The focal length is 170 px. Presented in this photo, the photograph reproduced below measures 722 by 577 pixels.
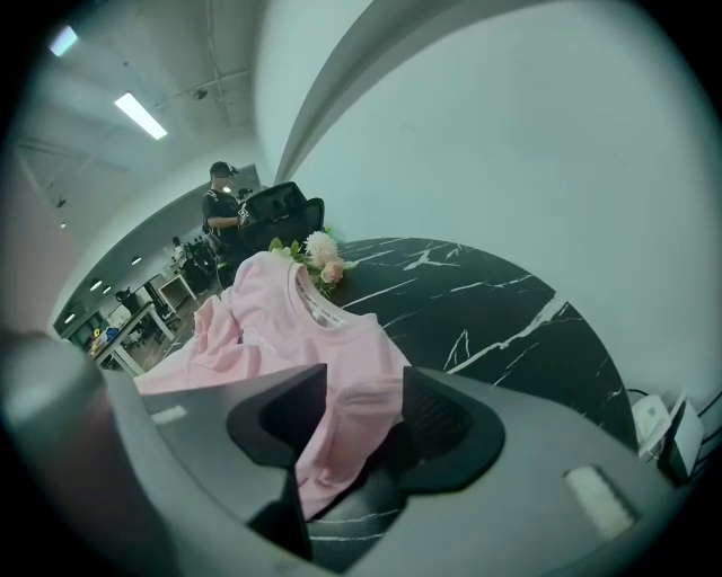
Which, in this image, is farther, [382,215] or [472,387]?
[382,215]

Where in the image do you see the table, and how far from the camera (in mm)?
(495, 316), 163 mm

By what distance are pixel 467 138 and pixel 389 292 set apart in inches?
20.39

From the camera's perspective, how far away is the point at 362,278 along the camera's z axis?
31.0 cm

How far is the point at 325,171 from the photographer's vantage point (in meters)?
1.16

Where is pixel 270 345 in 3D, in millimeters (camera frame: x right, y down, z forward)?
(-127, 82, 202)

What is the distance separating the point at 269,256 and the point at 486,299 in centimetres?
33.0

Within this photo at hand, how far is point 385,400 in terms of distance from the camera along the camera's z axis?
0.388 ft

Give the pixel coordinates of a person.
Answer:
(223, 196)

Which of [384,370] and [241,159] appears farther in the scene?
[241,159]

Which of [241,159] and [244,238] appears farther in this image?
[241,159]

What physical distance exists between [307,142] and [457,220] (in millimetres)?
1443

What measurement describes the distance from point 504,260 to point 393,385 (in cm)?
27.5

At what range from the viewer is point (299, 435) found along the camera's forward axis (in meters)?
0.06

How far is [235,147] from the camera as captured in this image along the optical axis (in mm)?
2254

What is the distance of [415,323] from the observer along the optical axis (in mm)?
190

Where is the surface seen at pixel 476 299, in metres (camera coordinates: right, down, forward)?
(0.141, 0.020, 0.194)

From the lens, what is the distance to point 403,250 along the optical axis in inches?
14.74

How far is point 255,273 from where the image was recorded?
0.26 metres
